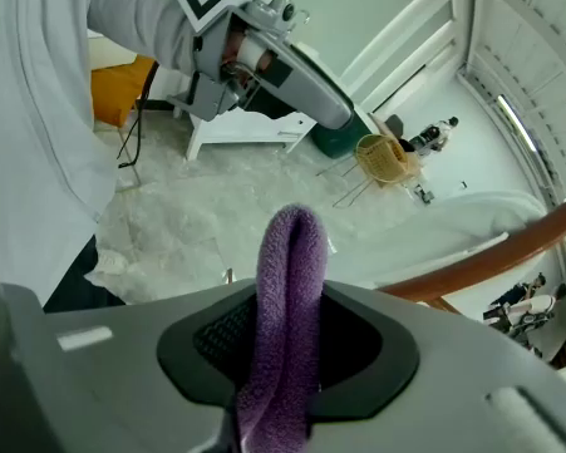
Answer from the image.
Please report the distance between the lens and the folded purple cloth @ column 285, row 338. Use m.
around 0.083 metres
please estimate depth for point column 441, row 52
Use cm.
around 174.2 centimetres
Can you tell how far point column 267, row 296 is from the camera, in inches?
around 3.3 inches
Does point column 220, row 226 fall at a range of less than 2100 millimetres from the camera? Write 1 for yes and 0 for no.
1
